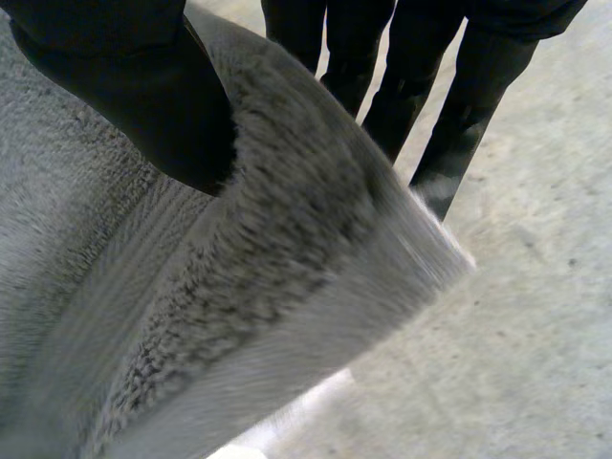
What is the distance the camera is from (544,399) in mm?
554

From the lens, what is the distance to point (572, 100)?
1.954ft

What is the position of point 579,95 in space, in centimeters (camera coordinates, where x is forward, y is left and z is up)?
(59.4, -44.1, 20.9)

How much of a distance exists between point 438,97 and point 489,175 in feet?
0.533

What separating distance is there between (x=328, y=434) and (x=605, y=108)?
68.8 cm

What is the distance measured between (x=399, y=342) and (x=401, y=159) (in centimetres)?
31.3

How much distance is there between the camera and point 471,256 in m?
0.607

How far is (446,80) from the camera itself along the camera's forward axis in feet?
2.138

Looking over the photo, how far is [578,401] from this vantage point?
1.780 feet

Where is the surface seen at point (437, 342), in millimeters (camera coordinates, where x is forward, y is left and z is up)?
(605, -217, -188)

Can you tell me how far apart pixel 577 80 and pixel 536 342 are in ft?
1.378

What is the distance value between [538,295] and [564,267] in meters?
0.057

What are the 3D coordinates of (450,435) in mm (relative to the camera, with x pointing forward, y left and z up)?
(582, -231, -326)

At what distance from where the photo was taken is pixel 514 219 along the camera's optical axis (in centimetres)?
59.7

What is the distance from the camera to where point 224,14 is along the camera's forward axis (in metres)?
0.801

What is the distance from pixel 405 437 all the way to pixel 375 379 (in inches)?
3.89

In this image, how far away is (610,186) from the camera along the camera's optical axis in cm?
56.6

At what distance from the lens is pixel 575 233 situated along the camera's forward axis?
22.50 inches
